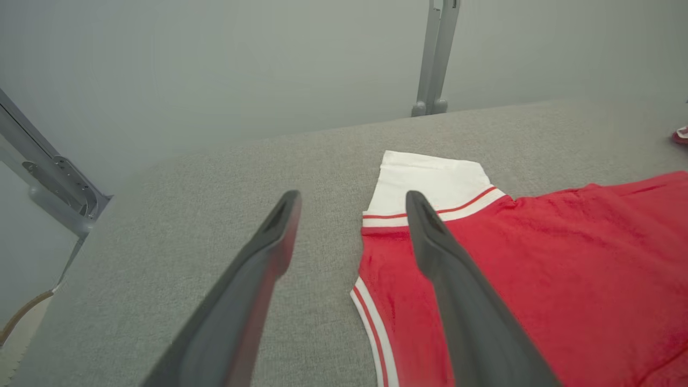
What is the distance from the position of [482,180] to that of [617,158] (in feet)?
0.723

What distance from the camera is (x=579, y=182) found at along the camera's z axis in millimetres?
307

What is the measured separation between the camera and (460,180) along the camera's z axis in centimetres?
30.0

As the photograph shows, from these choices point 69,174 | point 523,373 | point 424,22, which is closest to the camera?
point 523,373

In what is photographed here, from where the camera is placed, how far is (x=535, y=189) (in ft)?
0.990

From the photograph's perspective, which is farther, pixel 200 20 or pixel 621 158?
pixel 200 20

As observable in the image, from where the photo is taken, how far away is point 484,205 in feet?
0.900

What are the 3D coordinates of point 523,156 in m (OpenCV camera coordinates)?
(0.240, -0.038, 0.346)

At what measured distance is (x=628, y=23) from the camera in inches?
26.11

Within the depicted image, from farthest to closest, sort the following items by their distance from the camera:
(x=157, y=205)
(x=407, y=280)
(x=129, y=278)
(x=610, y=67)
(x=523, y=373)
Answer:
1. (x=610, y=67)
2. (x=157, y=205)
3. (x=129, y=278)
4. (x=407, y=280)
5. (x=523, y=373)

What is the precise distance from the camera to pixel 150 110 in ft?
2.027

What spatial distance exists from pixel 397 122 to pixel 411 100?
322mm

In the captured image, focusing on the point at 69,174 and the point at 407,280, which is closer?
the point at 407,280

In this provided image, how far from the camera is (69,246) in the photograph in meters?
0.609

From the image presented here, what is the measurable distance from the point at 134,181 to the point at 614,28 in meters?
1.177

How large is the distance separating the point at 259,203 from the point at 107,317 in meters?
0.177

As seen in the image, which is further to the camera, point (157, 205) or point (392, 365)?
point (157, 205)

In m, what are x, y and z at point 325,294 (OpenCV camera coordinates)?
(-0.016, 0.098, 0.231)

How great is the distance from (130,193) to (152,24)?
36.9 cm

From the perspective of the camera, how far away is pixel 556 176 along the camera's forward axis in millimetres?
317

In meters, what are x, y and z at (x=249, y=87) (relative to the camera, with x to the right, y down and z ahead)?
(-0.227, -0.234, 0.625)

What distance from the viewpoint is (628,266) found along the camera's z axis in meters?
0.222

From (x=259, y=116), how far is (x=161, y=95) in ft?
0.739
